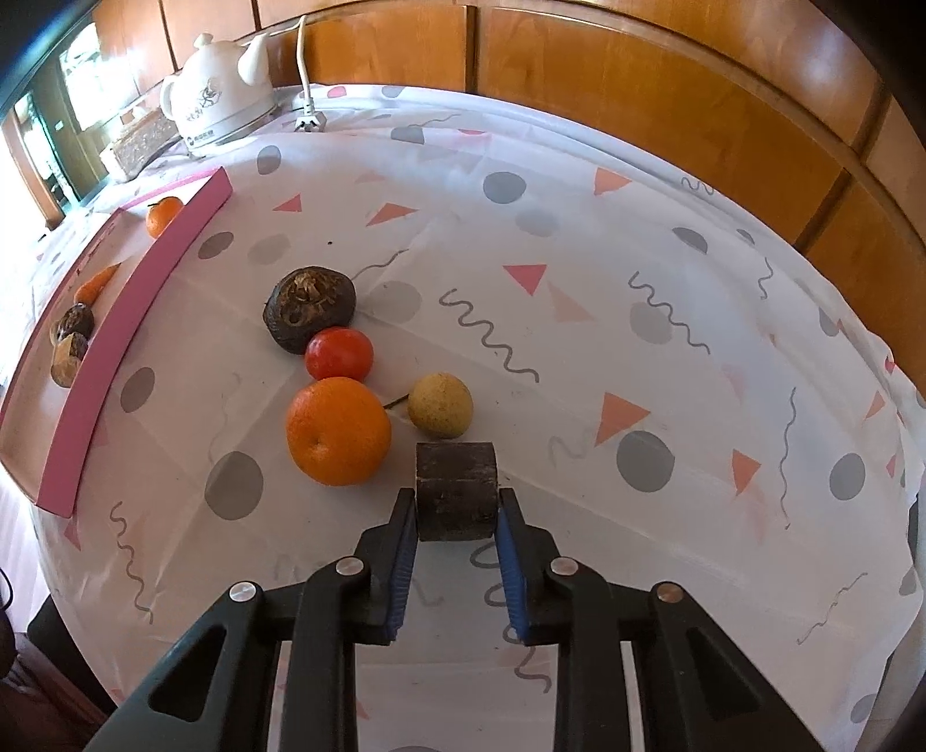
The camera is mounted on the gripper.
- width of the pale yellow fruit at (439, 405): 28 millimeters
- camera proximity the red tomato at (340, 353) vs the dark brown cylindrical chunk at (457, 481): the dark brown cylindrical chunk
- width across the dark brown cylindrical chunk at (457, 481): 26 millimeters
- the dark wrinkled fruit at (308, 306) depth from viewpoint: 153 millimeters
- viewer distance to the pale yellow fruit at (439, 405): 139 millimeters
